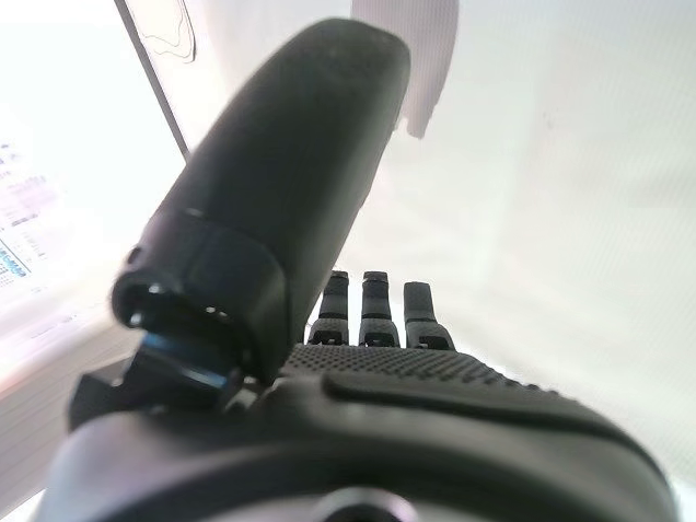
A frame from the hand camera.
Can you tell if pixel (350, 252) is closer to the camera than pixel (560, 82)? Yes or no? No
